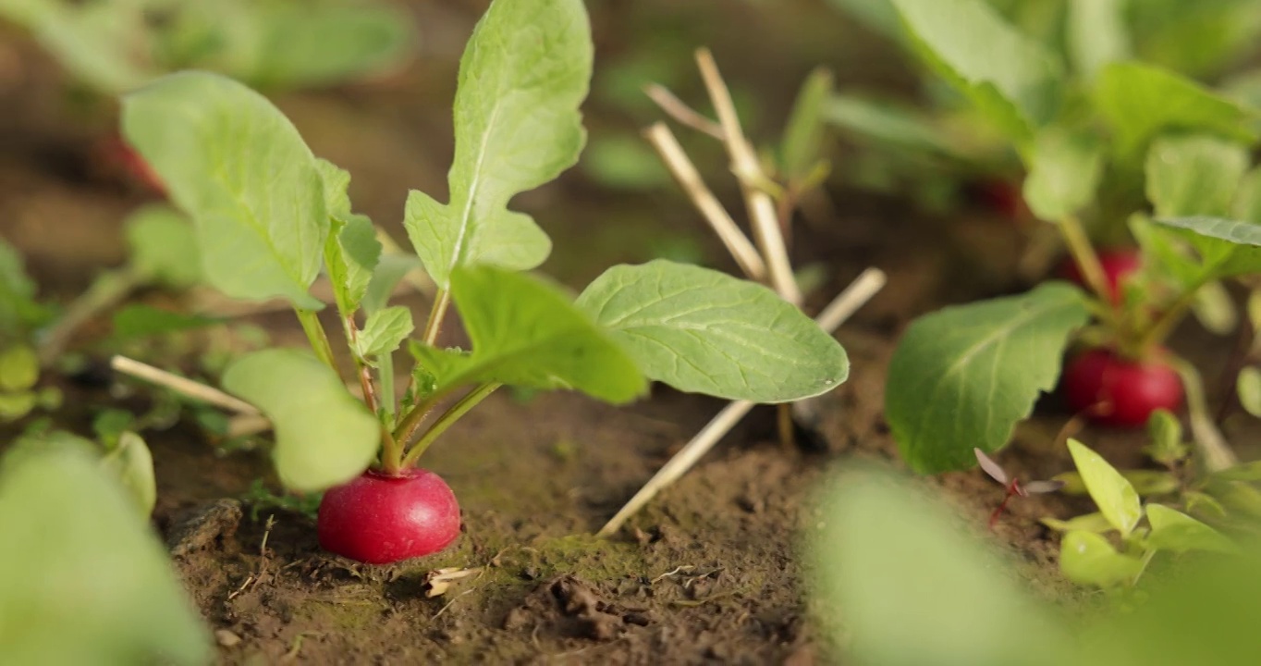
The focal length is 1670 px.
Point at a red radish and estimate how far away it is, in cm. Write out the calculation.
Pixel: (388, 517)
Edge pixels: (317, 524), (459, 510)
Size in pixels = sqrt((459 - 317)^2 + (524 - 510)^2) = 143 px
True size: about 2.6 cm
Distance = focal length * true size / size in pixels = 1670 * 2.6 / 143 = 30.4 cm
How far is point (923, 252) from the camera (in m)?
0.454
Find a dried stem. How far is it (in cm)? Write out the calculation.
Pixel: (740, 408)
Edge pixels: (596, 534), (882, 271)
Size in pixels = sqrt((882 - 596)^2 + (534 - 271)^2) = 389 px
True size: about 8.3 cm
Distance = focal length * true size / size in pixels = 1670 * 8.3 / 389 = 35.6 cm
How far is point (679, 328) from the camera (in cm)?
30.2
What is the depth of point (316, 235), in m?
0.292
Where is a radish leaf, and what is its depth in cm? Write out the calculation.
Pixel: (714, 333)
Edge pixels: (585, 290), (845, 376)
Size in pixels = sqrt((845 - 585)^2 + (376 - 290)^2) = 274 px
True size: about 5.0 cm
Distance = focal length * true size / size in pixels = 1670 * 5.0 / 274 = 30.5 cm
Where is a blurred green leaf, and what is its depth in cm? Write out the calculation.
Pixel: (236, 183)
Edge pixels: (163, 77), (319, 307)
Size in pixels = sqrt((319 - 163)^2 + (307 - 77)^2) = 278 px
True size: about 4.6 cm
Distance = focal length * true size / size in pixels = 1670 * 4.6 / 278 = 27.6 cm
